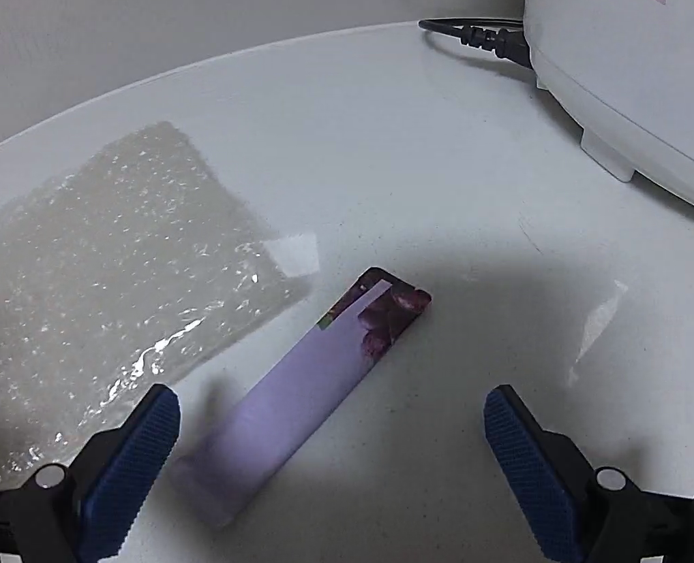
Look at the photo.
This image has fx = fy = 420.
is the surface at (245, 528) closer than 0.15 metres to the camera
Yes
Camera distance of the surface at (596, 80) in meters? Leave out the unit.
0.141
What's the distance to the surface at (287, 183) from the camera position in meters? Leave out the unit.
0.188
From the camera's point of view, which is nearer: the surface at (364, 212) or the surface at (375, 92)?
surface at (364, 212)
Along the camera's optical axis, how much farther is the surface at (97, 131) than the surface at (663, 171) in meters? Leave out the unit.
0.119
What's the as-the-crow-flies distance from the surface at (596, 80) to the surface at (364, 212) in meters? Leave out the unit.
0.118
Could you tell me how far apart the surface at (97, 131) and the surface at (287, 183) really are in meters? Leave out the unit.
0.181
